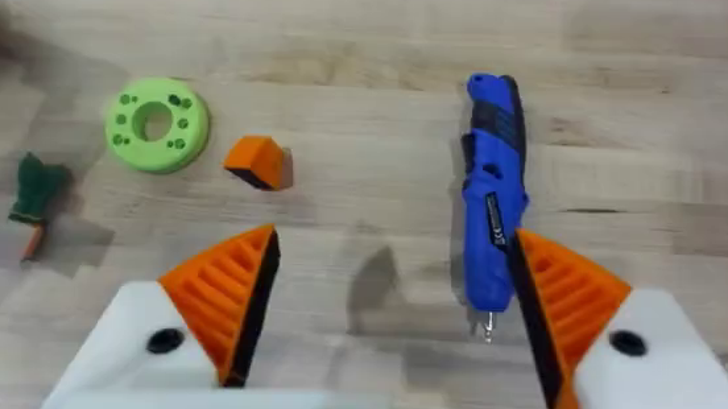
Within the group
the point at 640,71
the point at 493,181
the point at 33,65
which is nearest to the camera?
the point at 493,181

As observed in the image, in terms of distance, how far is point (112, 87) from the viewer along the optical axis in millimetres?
476

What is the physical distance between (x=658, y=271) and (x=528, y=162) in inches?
5.74

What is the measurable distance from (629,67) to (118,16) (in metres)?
0.495

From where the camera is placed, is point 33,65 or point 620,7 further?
point 33,65

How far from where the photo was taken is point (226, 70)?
0.470 metres

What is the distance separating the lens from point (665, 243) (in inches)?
16.21

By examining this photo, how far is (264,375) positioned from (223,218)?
0.474 ft

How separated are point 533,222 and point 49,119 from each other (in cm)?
46.5

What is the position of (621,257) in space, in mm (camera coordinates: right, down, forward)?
(225, 47, 412)

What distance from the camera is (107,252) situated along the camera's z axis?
1.475ft

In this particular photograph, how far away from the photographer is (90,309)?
0.442 meters

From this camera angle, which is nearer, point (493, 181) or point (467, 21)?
point (493, 181)

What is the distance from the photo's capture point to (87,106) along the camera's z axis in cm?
47.5

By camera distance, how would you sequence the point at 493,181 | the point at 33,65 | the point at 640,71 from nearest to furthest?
the point at 493,181 → the point at 640,71 → the point at 33,65

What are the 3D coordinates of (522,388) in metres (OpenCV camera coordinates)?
(0.135, 0.156, 0.402)

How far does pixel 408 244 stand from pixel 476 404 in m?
0.147

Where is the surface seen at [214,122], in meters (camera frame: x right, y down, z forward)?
(-0.141, -0.078, 0.462)

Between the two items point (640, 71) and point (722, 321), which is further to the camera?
point (640, 71)

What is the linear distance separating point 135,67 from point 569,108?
16.30 inches

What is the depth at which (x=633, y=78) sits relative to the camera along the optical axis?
1.438ft

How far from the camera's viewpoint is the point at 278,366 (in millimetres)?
421

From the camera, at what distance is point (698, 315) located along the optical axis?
0.400 meters
